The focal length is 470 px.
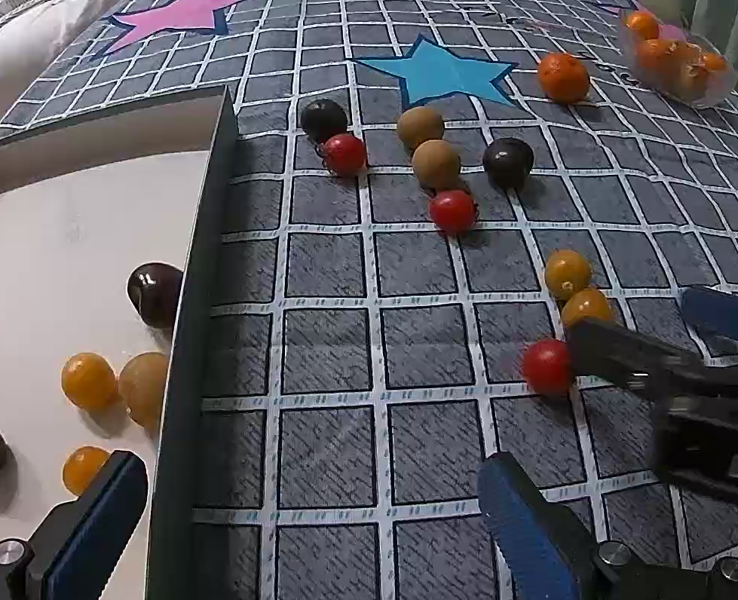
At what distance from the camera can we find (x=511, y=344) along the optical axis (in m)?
0.183

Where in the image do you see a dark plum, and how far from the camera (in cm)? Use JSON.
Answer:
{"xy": [154, 293], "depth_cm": 16.8}

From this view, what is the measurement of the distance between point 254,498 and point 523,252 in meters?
0.159

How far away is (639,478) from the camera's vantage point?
0.492 ft

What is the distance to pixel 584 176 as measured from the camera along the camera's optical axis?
0.816 feet

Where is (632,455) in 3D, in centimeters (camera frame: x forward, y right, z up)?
(15.5, 10.6, -5.8)

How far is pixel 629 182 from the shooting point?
0.811 feet

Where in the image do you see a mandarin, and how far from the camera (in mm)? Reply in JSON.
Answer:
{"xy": [564, 76], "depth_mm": 277}

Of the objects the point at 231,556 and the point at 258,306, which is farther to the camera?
the point at 258,306

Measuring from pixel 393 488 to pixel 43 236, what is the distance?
0.230 m

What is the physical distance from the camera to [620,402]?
0.169m

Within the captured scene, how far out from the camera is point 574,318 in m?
0.175

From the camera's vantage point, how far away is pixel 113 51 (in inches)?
14.82

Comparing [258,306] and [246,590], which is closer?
[246,590]

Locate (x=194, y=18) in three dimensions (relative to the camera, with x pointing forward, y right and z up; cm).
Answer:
(41.0, -17.6, 30.9)

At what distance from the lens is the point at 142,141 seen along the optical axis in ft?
0.830

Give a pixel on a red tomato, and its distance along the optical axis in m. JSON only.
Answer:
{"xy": [546, 366], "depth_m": 0.161}

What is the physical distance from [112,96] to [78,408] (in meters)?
0.281

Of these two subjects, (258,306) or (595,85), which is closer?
(258,306)

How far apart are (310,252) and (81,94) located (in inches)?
11.72
